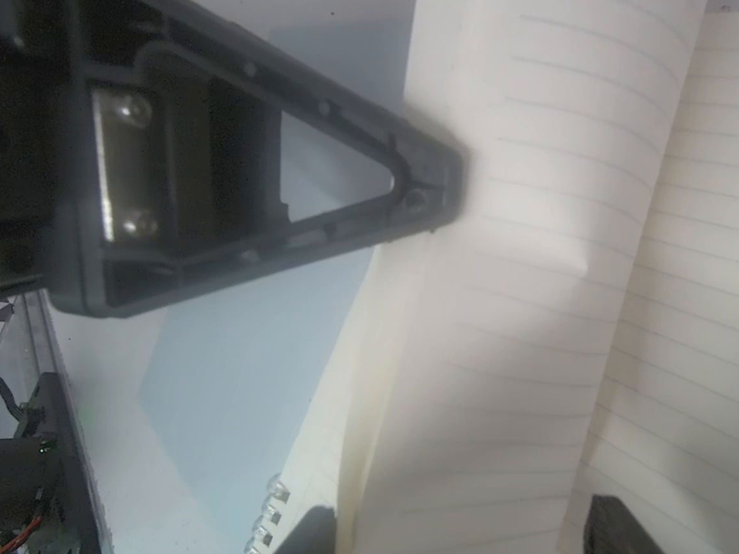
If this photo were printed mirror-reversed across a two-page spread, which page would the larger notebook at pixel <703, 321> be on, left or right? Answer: left
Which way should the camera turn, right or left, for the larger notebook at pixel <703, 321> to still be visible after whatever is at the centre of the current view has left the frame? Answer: right
